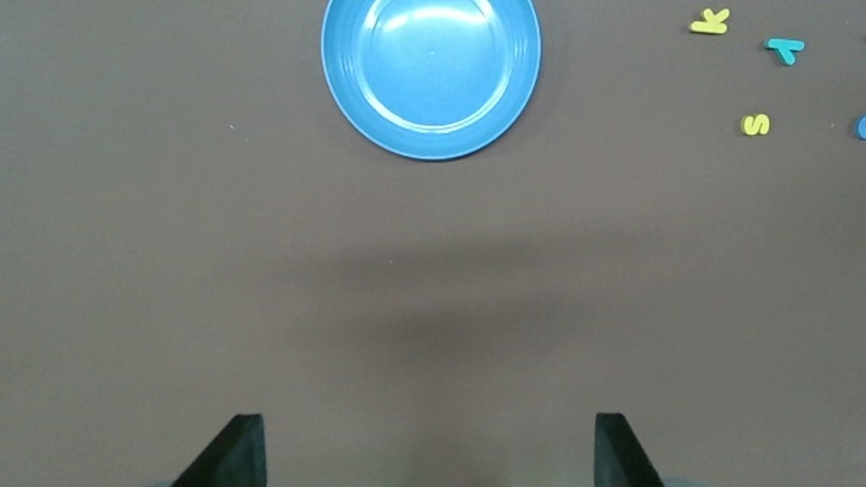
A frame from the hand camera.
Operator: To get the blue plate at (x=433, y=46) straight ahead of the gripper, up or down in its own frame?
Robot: up
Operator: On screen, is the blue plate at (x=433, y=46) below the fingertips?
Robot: no
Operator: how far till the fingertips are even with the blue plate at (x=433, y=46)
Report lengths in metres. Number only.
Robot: 0.370
